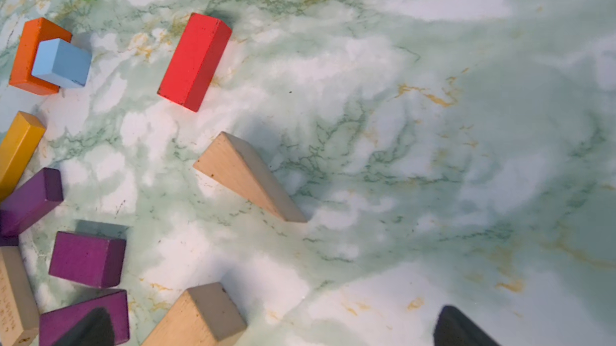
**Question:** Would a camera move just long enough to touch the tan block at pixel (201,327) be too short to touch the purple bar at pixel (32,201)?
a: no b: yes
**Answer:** b: yes

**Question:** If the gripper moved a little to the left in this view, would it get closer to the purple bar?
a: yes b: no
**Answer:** a: yes

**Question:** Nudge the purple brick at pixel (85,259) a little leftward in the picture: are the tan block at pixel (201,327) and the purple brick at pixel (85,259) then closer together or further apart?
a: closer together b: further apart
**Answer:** b: further apart

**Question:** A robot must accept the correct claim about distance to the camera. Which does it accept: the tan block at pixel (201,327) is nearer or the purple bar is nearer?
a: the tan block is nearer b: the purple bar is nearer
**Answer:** a: the tan block is nearer

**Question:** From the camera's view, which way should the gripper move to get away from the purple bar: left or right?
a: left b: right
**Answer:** b: right

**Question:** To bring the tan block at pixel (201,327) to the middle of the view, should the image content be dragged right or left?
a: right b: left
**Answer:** a: right

